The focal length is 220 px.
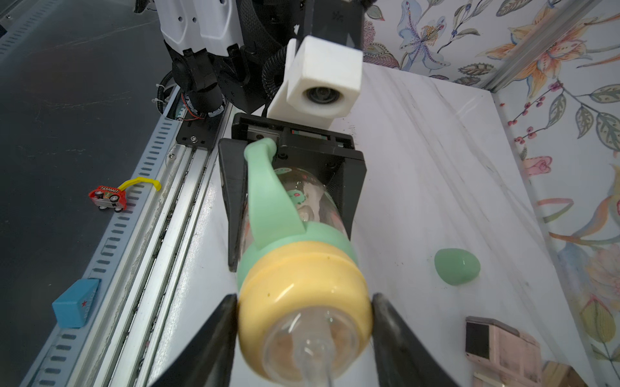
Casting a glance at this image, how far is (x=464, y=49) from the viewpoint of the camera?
61.1cm

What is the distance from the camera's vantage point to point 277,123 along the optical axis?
6.73 inches

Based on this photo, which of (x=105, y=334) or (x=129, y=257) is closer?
(x=105, y=334)

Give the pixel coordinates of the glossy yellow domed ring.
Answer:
(302,285)

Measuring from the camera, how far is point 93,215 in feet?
1.14

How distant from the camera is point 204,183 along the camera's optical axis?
398 mm

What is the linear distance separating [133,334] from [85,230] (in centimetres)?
17.0

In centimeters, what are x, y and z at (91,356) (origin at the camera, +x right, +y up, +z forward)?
(-27.4, -20.8, 28.1)

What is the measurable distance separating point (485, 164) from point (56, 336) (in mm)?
834

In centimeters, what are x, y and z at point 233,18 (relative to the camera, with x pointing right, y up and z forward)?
(-6.3, 14.2, 19.8)

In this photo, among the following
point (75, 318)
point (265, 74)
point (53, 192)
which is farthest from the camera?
point (53, 192)

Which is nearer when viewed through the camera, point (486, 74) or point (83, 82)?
point (83, 82)

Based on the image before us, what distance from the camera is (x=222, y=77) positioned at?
243mm

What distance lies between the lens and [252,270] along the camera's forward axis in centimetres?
8.6

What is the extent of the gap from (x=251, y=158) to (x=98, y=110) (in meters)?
0.50

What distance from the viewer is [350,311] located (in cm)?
7.6

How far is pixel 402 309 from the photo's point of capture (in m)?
0.36

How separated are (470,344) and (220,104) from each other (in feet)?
1.90
